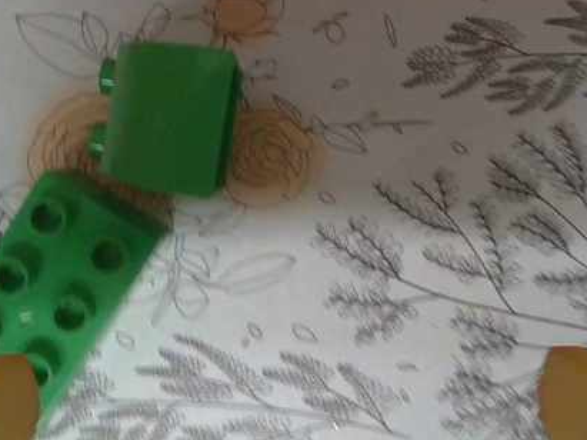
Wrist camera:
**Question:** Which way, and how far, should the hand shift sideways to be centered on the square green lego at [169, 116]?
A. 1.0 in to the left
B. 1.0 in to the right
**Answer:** A

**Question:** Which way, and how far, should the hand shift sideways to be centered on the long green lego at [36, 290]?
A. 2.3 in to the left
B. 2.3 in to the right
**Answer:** A

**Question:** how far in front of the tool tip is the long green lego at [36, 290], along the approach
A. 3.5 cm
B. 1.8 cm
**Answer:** A

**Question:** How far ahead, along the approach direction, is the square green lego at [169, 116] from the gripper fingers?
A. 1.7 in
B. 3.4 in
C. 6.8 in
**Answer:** A

